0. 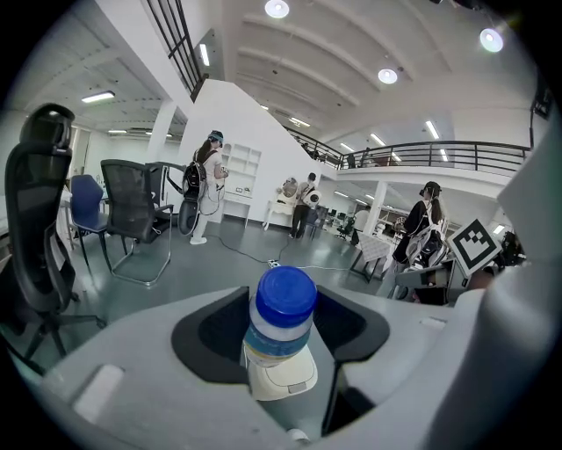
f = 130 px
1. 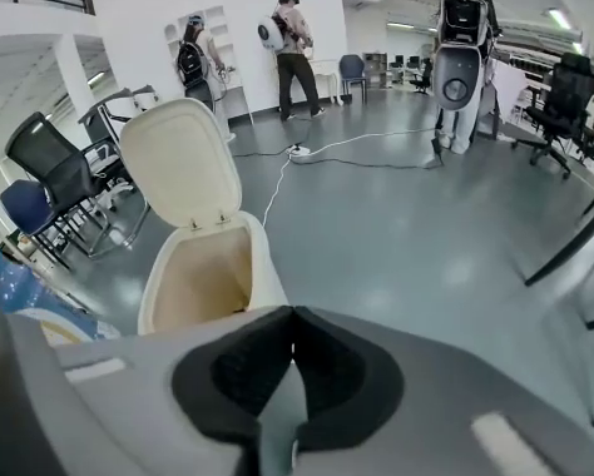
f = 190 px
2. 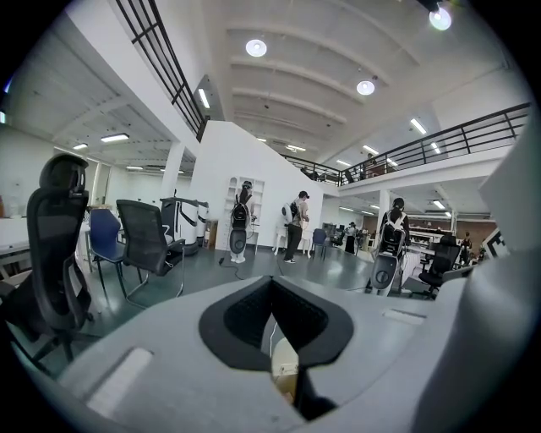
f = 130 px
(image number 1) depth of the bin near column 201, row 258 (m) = 0.42
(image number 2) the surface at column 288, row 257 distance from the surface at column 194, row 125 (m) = 4.80
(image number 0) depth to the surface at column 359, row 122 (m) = 4.85
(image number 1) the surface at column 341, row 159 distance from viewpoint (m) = 1.32
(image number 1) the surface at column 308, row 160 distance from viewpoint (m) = 1.38
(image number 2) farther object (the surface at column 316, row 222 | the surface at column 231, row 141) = surface at column 316, row 222
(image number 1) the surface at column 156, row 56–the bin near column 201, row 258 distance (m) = 3.57
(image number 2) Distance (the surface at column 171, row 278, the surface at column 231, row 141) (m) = 3.61
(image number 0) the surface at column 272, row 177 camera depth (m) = 3.52
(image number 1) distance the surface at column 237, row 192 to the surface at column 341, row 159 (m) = 1.18
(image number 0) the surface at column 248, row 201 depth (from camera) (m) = 2.85
